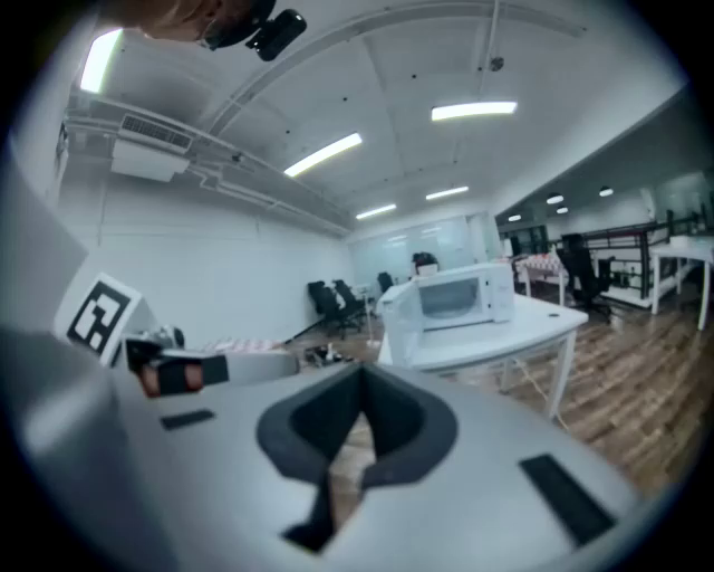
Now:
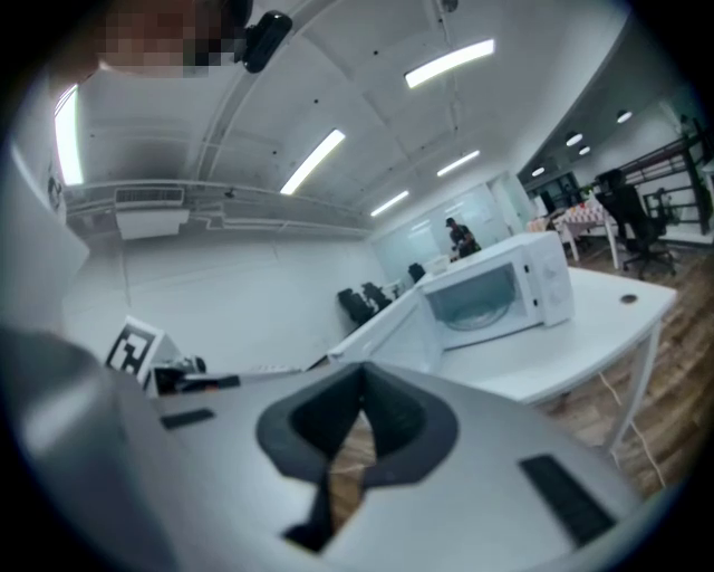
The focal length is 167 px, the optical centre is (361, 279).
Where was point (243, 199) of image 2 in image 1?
[245, 167]
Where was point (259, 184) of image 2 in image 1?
[263, 157]
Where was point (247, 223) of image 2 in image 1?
[240, 192]
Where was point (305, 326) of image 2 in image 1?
[271, 309]
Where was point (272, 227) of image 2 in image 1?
[263, 203]
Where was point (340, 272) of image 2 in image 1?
[315, 263]
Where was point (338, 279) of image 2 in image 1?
[311, 270]
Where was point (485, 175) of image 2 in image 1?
[467, 210]
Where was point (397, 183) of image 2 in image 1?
[388, 195]
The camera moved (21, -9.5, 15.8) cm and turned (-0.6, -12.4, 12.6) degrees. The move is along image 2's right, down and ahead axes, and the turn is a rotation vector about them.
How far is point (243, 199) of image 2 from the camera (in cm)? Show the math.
Same point in image 1: (245, 167)
Lens distortion: too large to triangulate
Estimated depth ≈ 250.1 cm
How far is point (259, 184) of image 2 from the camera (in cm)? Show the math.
Same point in image 1: (263, 157)
Lens distortion: too large to triangulate
Estimated depth ≈ 282.4 cm
